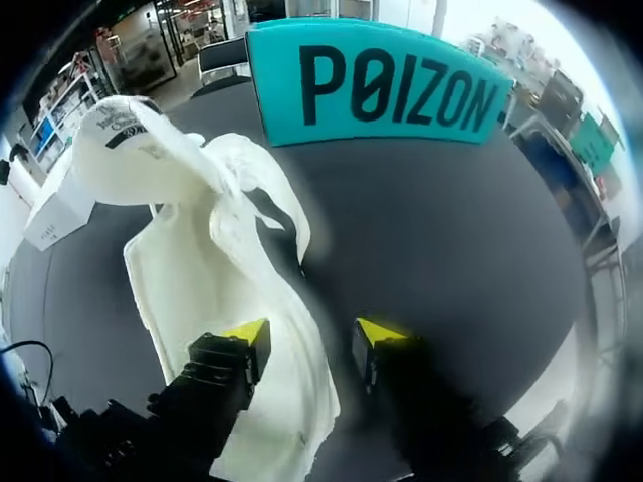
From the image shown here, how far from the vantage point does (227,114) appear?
308 mm

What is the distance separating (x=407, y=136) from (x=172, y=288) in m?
0.338

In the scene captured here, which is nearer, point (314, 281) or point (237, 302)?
point (237, 302)

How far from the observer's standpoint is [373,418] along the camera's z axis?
0.407 ft

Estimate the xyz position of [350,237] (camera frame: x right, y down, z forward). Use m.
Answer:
(0.033, -0.006, 0.195)

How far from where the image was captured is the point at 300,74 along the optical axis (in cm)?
17.0

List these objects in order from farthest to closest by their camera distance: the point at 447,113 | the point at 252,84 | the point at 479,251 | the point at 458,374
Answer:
the point at 252,84
the point at 447,113
the point at 479,251
the point at 458,374

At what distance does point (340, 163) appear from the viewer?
0.238 metres

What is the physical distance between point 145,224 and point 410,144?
0.379 m

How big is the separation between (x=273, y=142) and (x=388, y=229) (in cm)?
17.6

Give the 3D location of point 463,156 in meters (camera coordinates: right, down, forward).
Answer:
(0.236, -0.139, 0.255)

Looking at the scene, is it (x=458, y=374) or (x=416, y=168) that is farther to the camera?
(x=416, y=168)

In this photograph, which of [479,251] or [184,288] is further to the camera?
[479,251]

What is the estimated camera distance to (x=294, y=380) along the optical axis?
124 mm

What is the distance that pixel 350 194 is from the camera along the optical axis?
21.7 centimetres

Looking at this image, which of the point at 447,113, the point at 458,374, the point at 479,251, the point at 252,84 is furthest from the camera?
the point at 252,84

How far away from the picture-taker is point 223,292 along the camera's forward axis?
153 mm

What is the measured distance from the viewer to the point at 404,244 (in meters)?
0.191

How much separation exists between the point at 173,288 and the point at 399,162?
27.9 centimetres

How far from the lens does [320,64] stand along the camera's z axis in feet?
0.530

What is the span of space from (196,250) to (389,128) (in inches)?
10.77

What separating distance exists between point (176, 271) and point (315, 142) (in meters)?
0.223

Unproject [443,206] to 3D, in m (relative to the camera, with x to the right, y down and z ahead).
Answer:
(0.149, -0.043, 0.211)
